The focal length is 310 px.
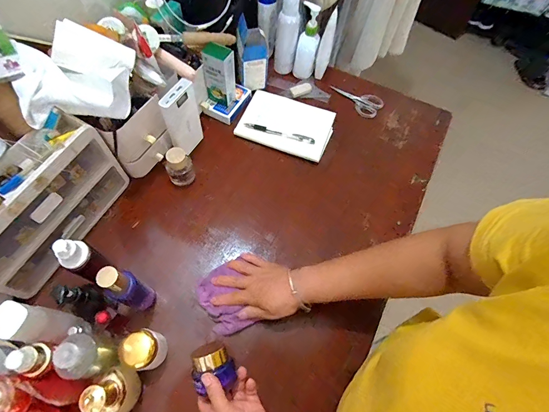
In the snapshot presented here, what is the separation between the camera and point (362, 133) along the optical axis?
2.391 ft

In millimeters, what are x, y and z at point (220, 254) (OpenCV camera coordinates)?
(-103, 90, 582)

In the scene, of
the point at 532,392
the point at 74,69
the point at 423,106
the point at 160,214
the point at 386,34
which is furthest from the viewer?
the point at 386,34

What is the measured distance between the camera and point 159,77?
53.6 cm

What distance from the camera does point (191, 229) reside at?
605mm

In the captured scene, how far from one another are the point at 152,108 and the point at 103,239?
263mm

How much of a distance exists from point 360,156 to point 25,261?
66.8cm

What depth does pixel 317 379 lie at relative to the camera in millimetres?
517

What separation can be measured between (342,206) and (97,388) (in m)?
0.511

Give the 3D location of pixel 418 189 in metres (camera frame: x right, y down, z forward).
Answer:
(0.298, -0.034, 0.683)

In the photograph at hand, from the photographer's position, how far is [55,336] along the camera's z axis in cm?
40.2

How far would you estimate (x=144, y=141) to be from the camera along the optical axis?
58.2 cm

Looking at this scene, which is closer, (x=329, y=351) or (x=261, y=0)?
(x=329, y=351)

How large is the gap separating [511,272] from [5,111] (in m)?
0.632

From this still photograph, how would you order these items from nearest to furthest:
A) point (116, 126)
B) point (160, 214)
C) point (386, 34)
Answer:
point (116, 126)
point (160, 214)
point (386, 34)

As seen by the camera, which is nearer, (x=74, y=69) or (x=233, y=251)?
(x=74, y=69)

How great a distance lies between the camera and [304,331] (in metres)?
0.540

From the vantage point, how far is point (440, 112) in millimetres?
755

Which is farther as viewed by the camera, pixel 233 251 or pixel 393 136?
pixel 393 136

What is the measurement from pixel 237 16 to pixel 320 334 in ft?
2.107

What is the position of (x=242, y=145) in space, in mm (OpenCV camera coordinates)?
(-73, -133, 684)

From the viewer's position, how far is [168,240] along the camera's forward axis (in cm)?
59.7

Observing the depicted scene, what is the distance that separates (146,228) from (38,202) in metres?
0.188
